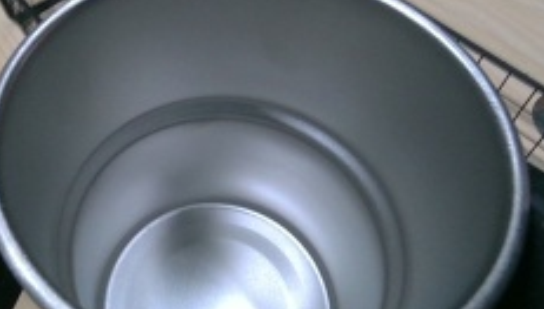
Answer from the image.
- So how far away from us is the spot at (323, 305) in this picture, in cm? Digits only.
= 11.9
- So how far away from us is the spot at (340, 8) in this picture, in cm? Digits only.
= 9.4
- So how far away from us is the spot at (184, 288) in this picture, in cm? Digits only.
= 12.1
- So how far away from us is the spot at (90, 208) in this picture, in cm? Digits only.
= 10.4
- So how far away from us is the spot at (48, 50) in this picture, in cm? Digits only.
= 7.8
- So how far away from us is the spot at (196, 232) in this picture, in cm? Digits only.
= 13.1
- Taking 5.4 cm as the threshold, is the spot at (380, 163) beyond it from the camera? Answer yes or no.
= yes
